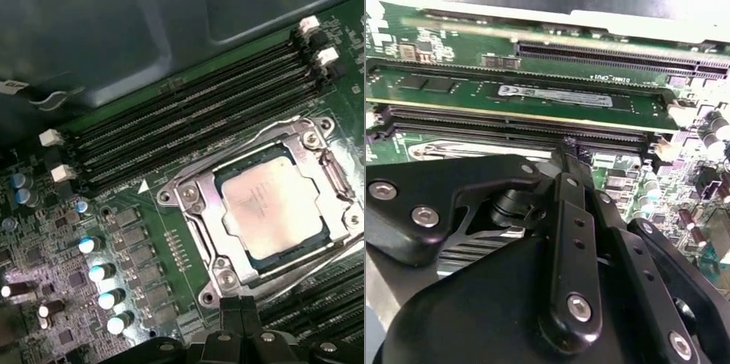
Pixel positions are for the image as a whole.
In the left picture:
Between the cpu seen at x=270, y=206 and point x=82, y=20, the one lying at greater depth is the cpu seen at x=270, y=206.
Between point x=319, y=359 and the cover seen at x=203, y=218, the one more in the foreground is point x=319, y=359.
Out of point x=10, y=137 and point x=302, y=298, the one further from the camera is point x=10, y=137.
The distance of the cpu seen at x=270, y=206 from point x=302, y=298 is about 0.05 metres.
